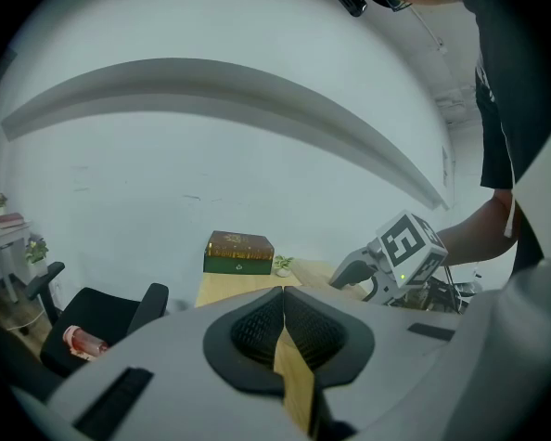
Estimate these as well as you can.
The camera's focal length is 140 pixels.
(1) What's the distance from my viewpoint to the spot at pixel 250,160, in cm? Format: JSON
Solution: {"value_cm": 56.3}
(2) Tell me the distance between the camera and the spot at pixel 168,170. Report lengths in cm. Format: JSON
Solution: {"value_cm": 46.3}
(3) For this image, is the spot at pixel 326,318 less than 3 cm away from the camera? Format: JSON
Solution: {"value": false}
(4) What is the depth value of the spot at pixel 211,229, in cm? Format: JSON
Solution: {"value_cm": 55.7}
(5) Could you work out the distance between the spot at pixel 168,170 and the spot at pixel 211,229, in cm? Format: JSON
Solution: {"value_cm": 30.0}
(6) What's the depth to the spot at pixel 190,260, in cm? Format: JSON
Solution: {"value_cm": 54.5}
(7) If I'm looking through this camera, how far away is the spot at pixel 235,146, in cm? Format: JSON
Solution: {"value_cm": 53.2}
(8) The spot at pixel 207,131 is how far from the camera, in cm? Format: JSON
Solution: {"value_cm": 48.4}
